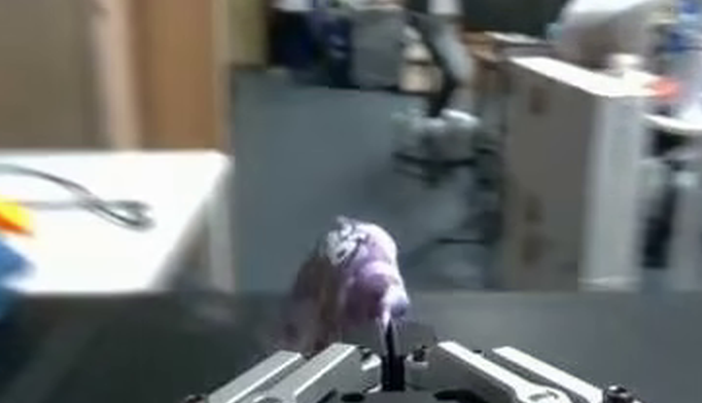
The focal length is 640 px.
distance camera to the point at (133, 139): 218 cm.
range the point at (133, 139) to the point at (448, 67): 218 cm.
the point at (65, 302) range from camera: 68 cm.
